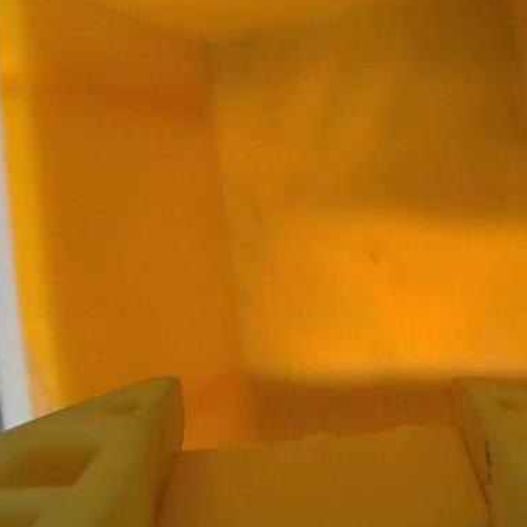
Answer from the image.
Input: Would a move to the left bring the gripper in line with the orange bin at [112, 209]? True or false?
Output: True.
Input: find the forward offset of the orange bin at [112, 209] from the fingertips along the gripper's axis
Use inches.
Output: 1.9 inches.
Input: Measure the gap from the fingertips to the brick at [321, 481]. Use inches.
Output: 0.6 inches.
